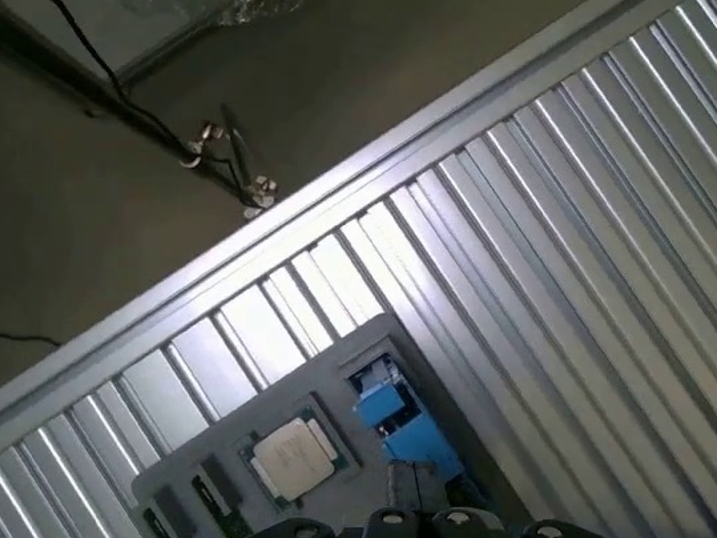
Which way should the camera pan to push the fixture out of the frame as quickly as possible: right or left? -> right
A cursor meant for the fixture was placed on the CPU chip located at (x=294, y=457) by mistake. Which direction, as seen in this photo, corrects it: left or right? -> left
